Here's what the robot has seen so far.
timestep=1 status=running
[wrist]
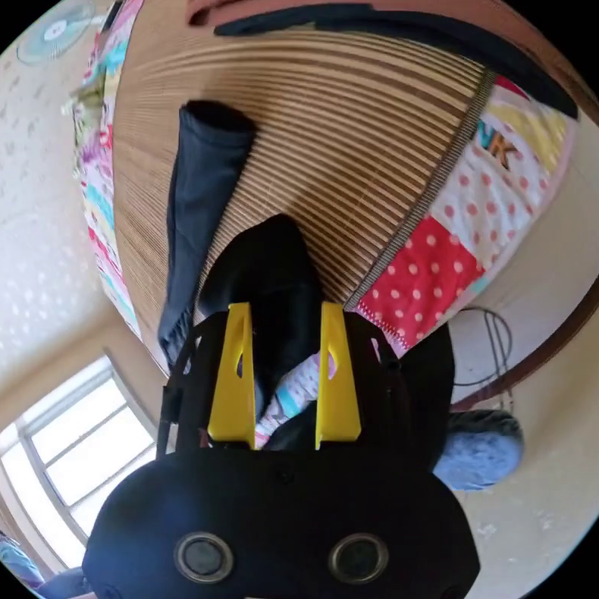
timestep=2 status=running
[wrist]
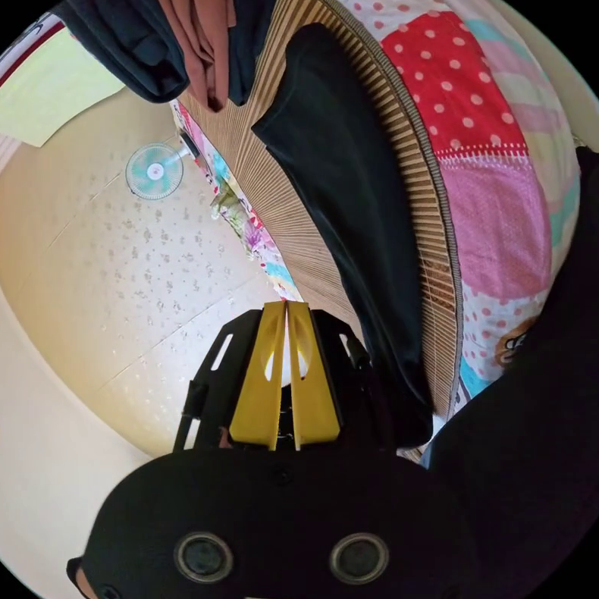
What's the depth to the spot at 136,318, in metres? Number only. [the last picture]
1.207

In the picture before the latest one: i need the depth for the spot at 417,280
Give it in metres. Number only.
0.142

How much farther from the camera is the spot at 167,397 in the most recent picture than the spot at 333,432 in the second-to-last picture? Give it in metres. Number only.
1.386

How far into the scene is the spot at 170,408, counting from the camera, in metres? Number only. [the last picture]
1.481

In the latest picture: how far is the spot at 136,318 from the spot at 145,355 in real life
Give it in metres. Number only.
0.297

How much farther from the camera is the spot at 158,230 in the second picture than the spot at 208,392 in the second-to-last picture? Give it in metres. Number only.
1.063

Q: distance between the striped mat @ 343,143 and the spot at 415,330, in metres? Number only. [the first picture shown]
0.152

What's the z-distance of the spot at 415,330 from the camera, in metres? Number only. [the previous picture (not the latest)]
0.157

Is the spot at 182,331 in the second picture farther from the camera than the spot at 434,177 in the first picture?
yes

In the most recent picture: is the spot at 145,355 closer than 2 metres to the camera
yes

